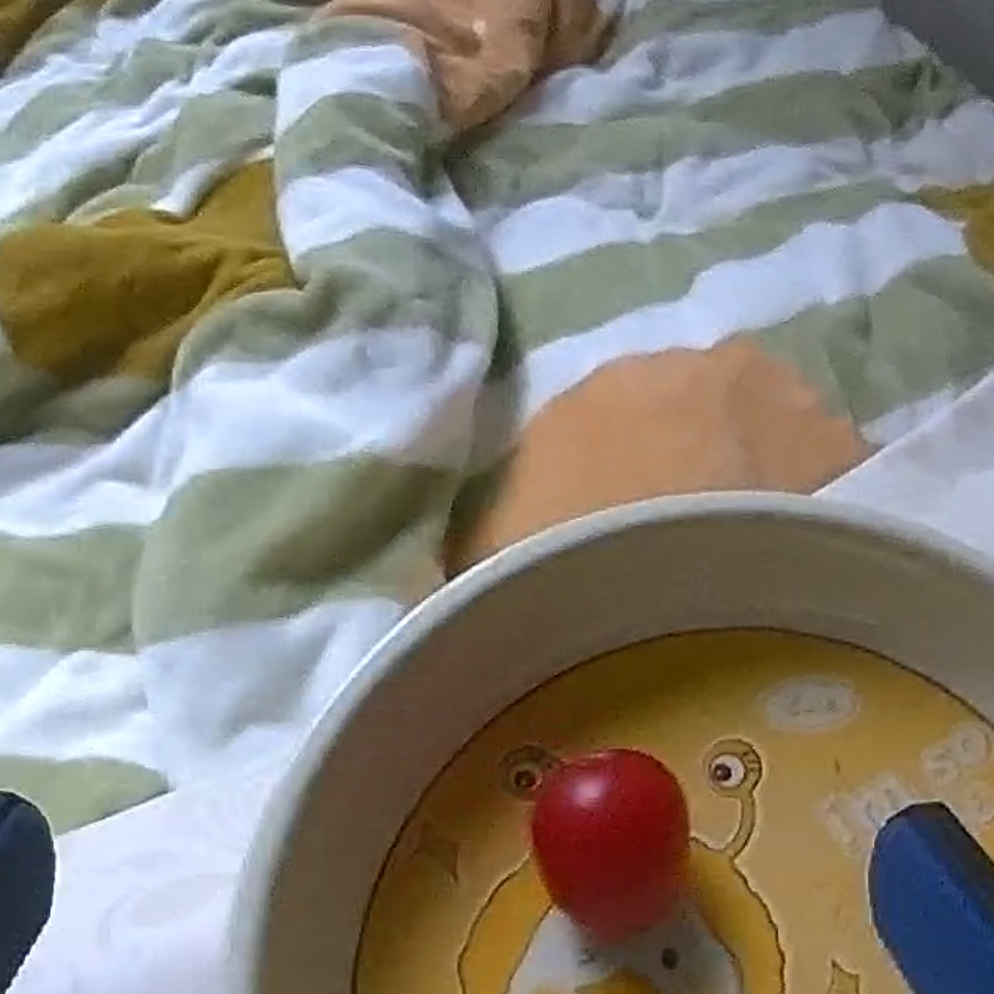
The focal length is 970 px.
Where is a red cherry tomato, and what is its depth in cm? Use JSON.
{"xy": [608, 816], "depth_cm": 16.3}
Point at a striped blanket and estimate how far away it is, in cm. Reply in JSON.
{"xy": [3, 383], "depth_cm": 47.5}
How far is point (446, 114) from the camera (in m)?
0.61
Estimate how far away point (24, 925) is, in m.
0.10
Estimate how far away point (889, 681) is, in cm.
20.4
